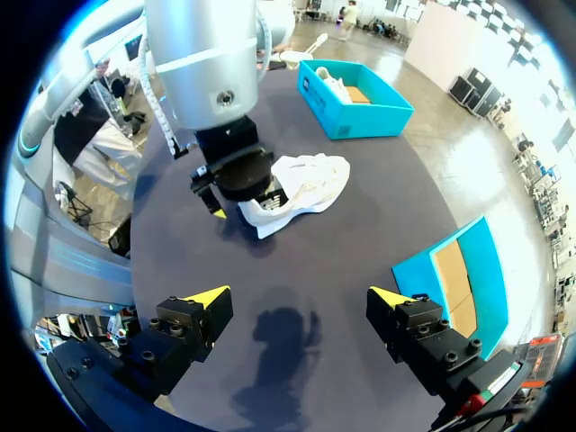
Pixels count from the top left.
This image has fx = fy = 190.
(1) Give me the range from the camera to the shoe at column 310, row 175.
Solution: 38.8 cm
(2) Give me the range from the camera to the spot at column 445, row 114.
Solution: 240.9 cm
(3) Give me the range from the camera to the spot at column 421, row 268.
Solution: 30.7 cm
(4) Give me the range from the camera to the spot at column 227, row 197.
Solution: 20.6 cm
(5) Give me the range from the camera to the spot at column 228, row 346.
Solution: 31.3 cm
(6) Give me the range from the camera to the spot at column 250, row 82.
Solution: 13.9 cm
